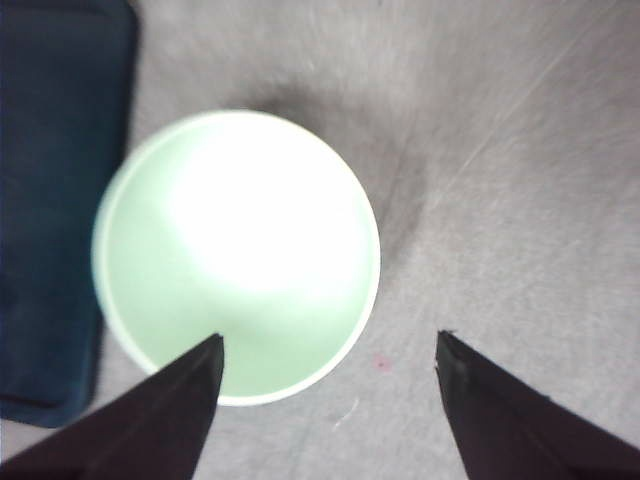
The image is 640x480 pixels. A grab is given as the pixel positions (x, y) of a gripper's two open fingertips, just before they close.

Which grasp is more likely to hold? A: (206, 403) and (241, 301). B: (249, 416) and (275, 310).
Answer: B

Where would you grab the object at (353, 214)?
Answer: [[302, 201], [337, 129]]

